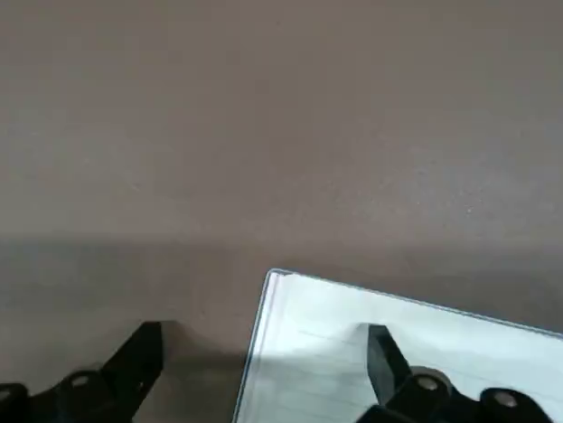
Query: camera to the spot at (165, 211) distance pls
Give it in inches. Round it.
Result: approx. 6 in
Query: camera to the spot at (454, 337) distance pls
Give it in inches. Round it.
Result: approx. 5 in
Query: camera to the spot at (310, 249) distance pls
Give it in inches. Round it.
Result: approx. 6 in
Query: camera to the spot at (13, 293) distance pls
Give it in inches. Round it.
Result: approx. 6 in
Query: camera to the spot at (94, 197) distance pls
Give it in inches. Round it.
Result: approx. 6 in
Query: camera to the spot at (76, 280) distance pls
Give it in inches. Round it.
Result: approx. 6 in
